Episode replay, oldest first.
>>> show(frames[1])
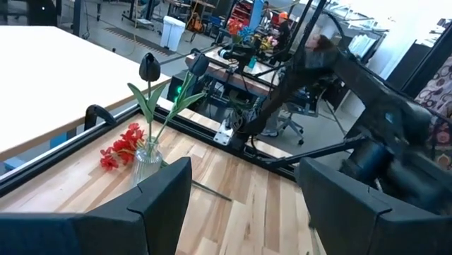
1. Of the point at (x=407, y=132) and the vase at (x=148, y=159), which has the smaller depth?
The point at (x=407, y=132).
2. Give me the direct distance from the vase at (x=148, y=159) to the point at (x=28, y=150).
0.330 meters.
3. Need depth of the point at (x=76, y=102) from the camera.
0.732 meters.
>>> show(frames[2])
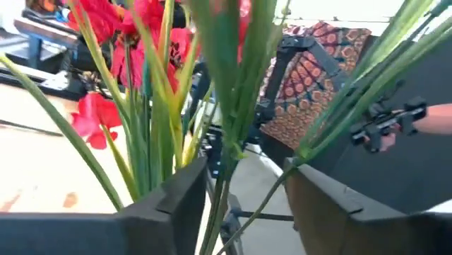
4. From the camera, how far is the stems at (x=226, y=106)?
0.097 meters.
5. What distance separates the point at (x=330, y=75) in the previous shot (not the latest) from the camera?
0.521 meters.
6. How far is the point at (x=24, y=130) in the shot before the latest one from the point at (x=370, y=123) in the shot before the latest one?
0.762 meters.
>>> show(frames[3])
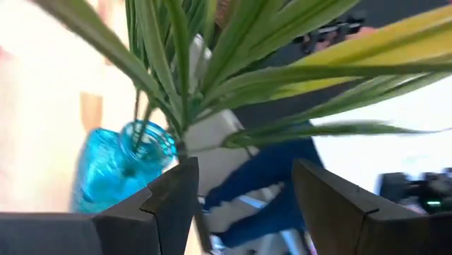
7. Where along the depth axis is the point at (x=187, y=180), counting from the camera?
0.084 meters.
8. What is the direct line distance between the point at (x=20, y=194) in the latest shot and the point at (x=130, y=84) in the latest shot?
0.236 meters.
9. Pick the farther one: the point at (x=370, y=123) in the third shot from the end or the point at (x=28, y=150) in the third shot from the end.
The point at (x=28, y=150) in the third shot from the end.
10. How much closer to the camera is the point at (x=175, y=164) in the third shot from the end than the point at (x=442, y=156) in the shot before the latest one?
1.260 meters.
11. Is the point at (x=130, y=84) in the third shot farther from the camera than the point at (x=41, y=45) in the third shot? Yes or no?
Yes.
